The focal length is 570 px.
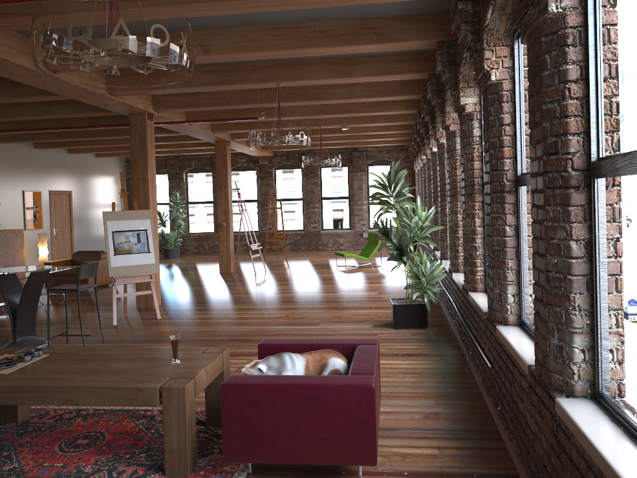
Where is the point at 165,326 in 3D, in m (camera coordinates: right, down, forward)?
(-2.04, 1.17, 7.70)

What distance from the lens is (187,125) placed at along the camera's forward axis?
10.4 metres

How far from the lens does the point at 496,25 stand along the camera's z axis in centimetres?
382

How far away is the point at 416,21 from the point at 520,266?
2.80 m

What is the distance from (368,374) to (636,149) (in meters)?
1.89

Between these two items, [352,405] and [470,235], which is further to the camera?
[470,235]

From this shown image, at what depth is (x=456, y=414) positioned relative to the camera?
4.28 metres

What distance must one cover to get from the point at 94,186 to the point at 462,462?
607 inches

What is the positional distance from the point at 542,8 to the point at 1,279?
6.52m

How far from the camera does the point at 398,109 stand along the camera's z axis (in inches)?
388

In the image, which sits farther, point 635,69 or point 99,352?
point 99,352

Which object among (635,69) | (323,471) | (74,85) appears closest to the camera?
(635,69)

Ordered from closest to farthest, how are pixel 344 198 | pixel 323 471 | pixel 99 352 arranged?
pixel 323 471 → pixel 99 352 → pixel 344 198

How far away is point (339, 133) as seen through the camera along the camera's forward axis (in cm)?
1293

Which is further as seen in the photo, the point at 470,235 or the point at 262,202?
the point at 262,202

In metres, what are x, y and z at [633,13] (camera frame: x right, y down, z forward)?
(1.15, -0.83, 2.06)

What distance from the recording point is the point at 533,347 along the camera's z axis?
11.3ft

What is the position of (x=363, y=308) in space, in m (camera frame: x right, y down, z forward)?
(0.66, 1.02, 8.55)

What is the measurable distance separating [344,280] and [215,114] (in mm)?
4118

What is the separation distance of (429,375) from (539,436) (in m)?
2.32

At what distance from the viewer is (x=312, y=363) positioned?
3736 millimetres

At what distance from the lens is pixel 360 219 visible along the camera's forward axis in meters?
17.8

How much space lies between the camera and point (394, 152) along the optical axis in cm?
1754
